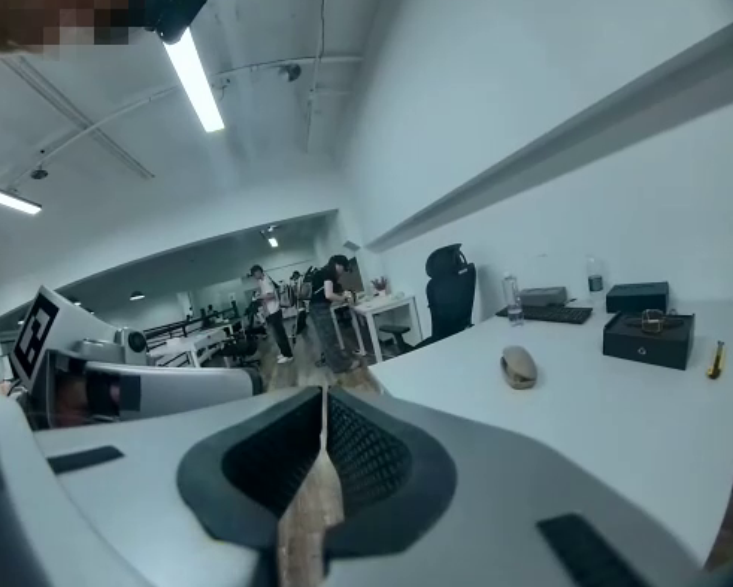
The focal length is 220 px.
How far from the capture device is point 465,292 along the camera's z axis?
1407 mm

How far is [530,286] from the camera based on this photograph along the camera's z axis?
1.166 metres

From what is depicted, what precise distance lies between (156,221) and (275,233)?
2294 millimetres

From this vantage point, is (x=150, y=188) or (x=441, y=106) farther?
(x=150, y=188)

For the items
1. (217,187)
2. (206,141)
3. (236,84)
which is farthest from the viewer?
(217,187)

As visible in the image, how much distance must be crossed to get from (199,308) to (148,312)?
3.729 feet

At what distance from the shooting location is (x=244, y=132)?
210.0 cm

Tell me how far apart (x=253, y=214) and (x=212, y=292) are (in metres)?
2.164

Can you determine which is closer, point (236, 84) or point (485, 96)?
point (485, 96)

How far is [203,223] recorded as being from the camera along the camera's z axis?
8.222 feet

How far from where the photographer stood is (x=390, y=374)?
2.701ft

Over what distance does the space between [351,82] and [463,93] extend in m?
1.569

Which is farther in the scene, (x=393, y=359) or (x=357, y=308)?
(x=357, y=308)

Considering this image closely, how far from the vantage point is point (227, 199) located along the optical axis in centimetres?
260.2

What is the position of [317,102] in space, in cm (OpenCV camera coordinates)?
(-47.4, -210.9, 197.6)

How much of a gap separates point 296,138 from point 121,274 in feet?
14.535

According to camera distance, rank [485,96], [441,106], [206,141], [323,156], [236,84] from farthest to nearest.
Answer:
[323,156], [206,141], [236,84], [441,106], [485,96]

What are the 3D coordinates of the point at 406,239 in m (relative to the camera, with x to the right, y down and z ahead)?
(0.427, -0.554, 2.333)

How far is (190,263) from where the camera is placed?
364.1 centimetres

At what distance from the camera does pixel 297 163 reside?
2.939 metres

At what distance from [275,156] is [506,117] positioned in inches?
121.00

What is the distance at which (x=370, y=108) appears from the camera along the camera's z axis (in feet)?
5.785

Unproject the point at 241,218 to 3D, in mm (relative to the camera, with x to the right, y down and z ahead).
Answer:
(-1697, -1020, 2693)
